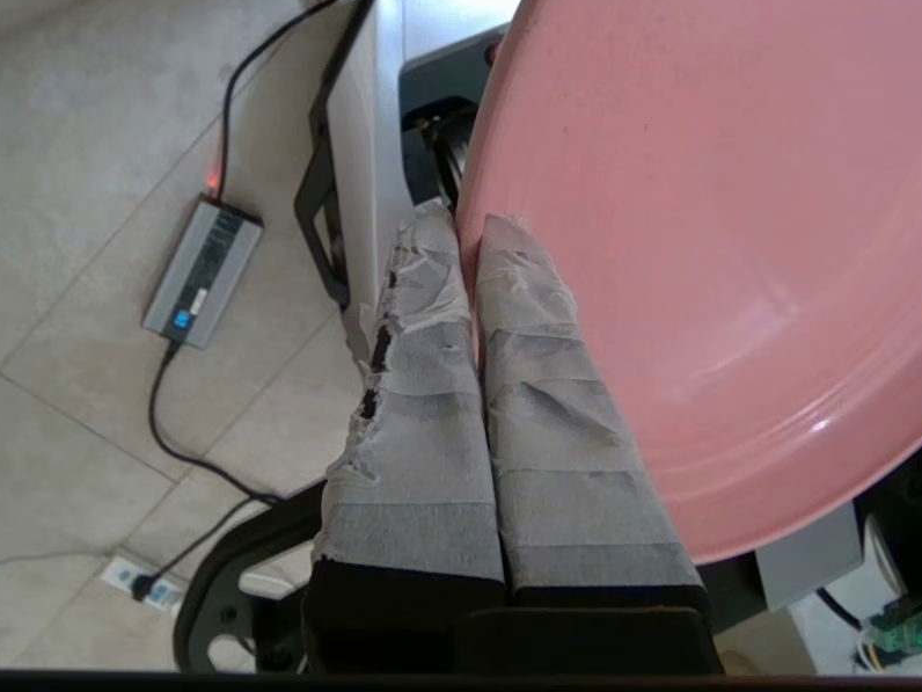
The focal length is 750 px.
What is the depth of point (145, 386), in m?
1.168
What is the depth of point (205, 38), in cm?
102.8
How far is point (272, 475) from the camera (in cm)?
127.5
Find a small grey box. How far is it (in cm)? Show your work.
Position in the image: (219, 241)
Edges: (171, 339), (234, 209)
Size in pixels = sqrt((234 - 171)**2 + (339 - 209)**2) = 144 px
True size ~ 21.5 cm
Distance from the camera = focal length * true size / size in pixels = 750 * 21.5 / 144 = 112.0 cm
